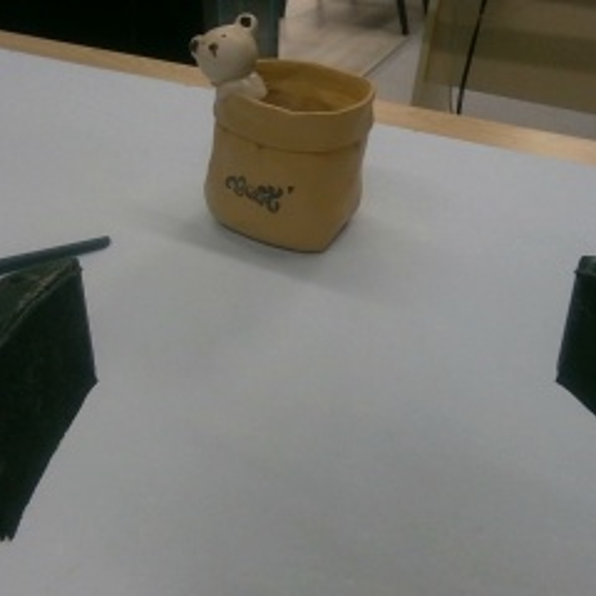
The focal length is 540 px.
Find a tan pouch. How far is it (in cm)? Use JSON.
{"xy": [281, 185], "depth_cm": 26.0}
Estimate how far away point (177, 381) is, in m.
0.218
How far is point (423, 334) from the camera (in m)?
0.240
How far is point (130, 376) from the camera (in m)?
0.219
